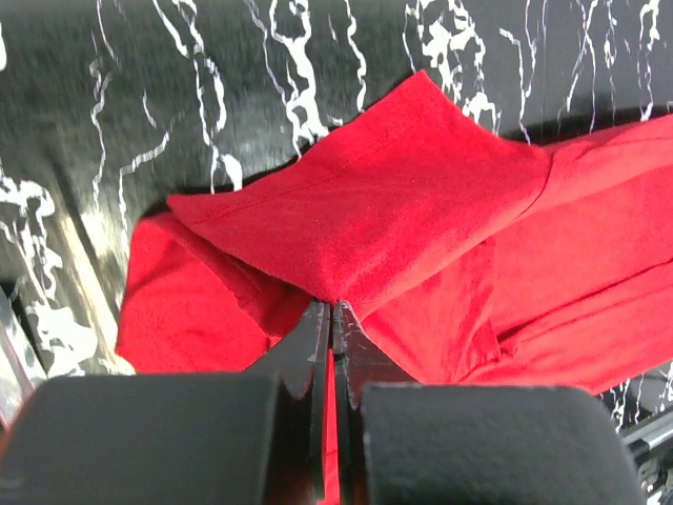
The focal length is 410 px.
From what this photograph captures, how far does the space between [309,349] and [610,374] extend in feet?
1.508

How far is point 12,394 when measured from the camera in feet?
0.706

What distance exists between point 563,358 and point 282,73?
0.360m

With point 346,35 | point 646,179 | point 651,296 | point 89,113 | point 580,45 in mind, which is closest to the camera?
point 89,113

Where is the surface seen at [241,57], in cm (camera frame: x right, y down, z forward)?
(-5.4, -11.1, 22.7)

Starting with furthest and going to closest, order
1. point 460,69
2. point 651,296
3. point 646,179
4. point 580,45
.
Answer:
1. point 651,296
2. point 646,179
3. point 580,45
4. point 460,69

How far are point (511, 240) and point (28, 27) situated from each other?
0.333 meters

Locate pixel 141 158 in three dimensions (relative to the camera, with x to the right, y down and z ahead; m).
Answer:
(-0.106, -0.053, 0.220)

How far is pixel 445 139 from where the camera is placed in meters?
0.278

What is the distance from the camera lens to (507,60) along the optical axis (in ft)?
0.969

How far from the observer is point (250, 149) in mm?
241

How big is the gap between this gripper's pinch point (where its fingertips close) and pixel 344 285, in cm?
2.0

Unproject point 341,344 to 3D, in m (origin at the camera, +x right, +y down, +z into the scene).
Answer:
(0.001, 0.021, 0.099)

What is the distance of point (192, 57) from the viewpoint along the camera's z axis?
0.218 meters

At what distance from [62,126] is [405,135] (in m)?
0.195

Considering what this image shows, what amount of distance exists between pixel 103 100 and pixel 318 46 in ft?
0.400

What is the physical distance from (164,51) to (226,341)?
169 mm

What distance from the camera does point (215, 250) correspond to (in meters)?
0.215

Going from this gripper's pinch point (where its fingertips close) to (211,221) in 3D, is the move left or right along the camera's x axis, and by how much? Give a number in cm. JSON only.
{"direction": "left", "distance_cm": 6.6}

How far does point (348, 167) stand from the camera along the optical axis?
0.260 m

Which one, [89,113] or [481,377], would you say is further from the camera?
[481,377]

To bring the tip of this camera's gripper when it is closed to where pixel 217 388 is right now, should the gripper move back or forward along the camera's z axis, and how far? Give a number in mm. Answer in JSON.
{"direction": "back", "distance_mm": 115}

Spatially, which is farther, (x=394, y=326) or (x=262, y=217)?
(x=394, y=326)

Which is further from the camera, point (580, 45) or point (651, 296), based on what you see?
point (651, 296)

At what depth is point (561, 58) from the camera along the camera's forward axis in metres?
0.314

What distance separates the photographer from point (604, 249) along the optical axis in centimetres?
38.4

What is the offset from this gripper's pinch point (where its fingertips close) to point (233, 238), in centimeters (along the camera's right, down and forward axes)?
(-5.0, -2.8, 5.5)
